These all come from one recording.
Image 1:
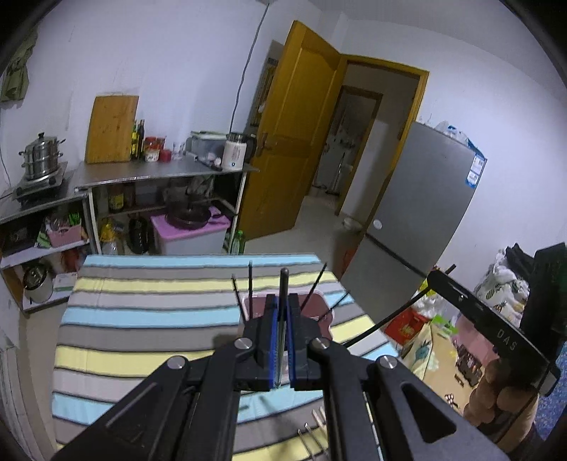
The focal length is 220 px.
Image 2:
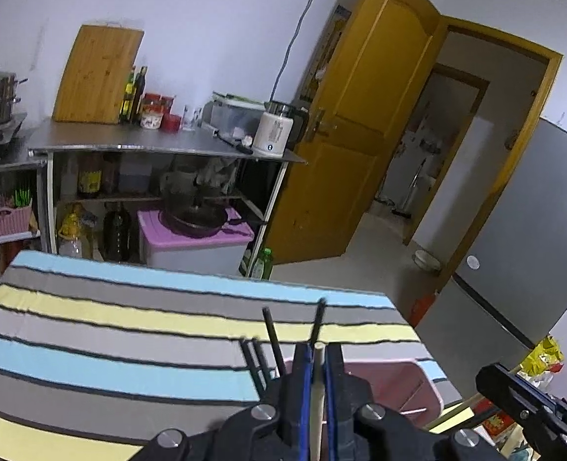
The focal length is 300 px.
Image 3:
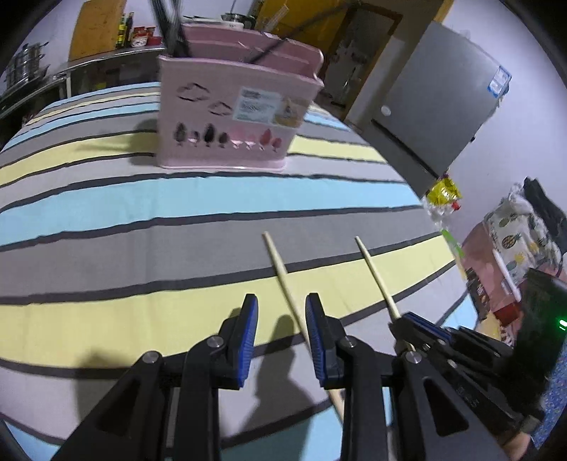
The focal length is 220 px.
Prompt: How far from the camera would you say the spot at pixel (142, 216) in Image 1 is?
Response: Approximately 1.35 m.

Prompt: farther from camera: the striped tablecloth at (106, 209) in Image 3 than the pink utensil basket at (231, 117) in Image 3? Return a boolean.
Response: false

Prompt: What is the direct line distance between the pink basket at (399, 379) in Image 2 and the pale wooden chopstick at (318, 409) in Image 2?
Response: My estimate is 0.19 m.

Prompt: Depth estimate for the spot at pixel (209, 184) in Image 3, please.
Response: Depth: 0.18 m.

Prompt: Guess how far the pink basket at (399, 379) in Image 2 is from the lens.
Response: The pink basket at (399, 379) in Image 2 sits about 0.25 m away.

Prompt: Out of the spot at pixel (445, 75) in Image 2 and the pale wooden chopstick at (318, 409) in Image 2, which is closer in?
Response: The pale wooden chopstick at (318, 409) in Image 2, by the look of it.

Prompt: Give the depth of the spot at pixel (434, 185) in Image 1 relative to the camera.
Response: About 0.93 m.

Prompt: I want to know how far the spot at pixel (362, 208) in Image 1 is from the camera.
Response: Depth: 2.97 m.

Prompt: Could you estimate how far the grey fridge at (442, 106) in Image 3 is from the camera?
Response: Approximately 0.66 m.

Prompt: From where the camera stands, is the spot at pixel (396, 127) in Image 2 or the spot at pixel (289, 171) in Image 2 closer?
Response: The spot at pixel (289, 171) in Image 2, by the look of it.

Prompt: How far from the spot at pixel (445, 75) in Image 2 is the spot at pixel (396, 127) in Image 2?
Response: Roughly 1.65 m in a straight line.

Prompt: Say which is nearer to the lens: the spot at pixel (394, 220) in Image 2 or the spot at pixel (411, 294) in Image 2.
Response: Going with the spot at pixel (411, 294) in Image 2.

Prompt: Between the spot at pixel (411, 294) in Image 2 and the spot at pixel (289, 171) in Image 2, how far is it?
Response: Somewhere around 1.37 m.

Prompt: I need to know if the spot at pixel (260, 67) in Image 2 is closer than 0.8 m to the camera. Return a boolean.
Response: false

